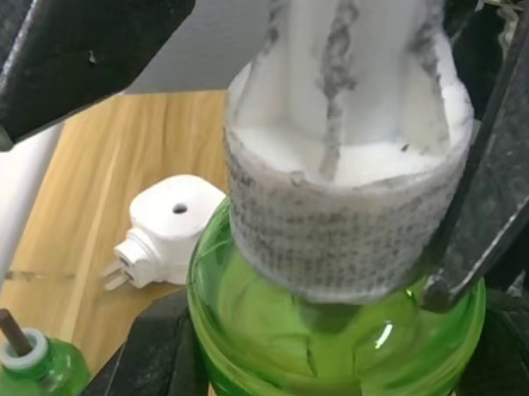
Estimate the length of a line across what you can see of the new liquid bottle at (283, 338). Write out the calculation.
True size ≈ 3.7 cm
Endpoints: (189, 309), (453, 392)
Size in pixels = sqrt((453 - 189)^2 + (392 - 309)^2) = 277 px
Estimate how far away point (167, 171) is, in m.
0.415
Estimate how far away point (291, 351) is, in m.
0.067
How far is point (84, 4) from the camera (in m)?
0.072
